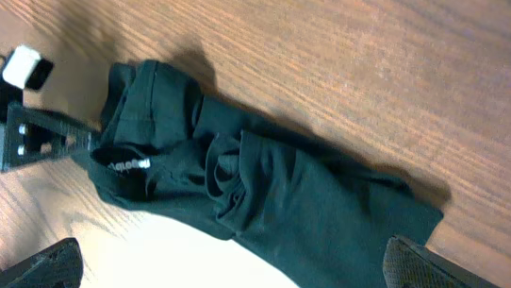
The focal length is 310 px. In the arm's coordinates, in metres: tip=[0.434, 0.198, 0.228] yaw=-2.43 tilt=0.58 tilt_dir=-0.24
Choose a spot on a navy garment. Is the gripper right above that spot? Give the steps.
Navy garment: pixel (197, 163)
Where the gripper would land: (309, 194)
Error right in the picture: about -0.107 m
Error up in the picture: about 0.028 m
Picture right, in the arm's axes = (cos(yaw), sin(yaw)) = (cos(-2.43), sin(-2.43)) = (-0.757, -0.653)
Picture up, in the arm's axes = (-sin(yaw), cos(yaw)) = (0.653, -0.757)
Move = error right * picture right + error up * picture up = -0.107 * (-0.757, -0.653) + 0.028 * (0.653, -0.757) = (0.099, 0.049) m
Target = tip + move = (0.434, 0.198) + (0.099, 0.049) = (0.533, 0.247) m
Distance to move = sqrt(0.099^2 + 0.049^2) = 0.110 m
Lined up (within 0.02 m)? 0.110 >= 0.02, so no
